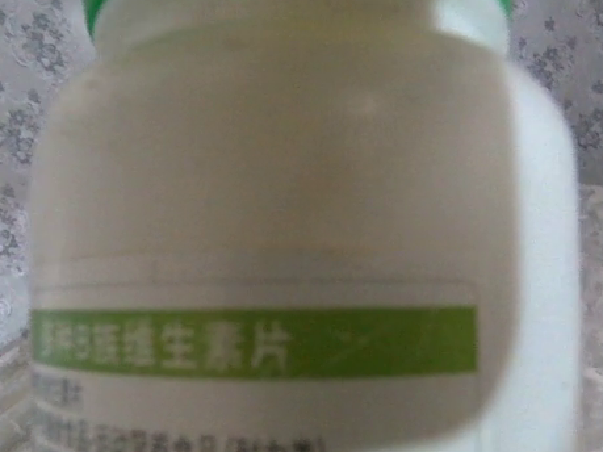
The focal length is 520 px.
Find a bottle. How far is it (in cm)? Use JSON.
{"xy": [306, 310], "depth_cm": 4.4}
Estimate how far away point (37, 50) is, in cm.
45.8
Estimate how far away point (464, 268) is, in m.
0.046
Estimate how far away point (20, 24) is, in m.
0.443
